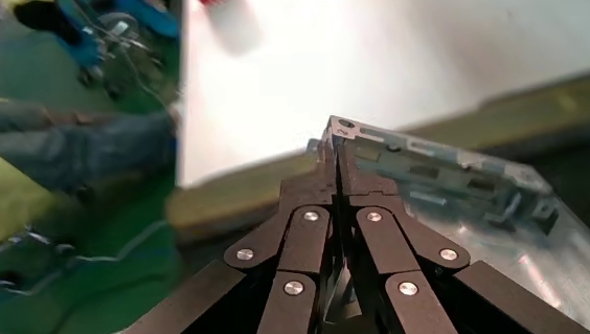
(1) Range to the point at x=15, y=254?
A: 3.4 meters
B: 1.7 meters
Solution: B
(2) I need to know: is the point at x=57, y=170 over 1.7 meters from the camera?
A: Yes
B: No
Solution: B
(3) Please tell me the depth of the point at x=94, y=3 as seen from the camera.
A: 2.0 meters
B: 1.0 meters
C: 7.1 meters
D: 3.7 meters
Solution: A
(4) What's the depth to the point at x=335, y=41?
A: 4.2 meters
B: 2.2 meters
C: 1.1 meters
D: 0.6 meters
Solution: D
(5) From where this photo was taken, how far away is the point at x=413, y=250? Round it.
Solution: 0.1 meters.
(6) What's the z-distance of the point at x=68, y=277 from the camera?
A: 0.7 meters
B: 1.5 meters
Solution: B
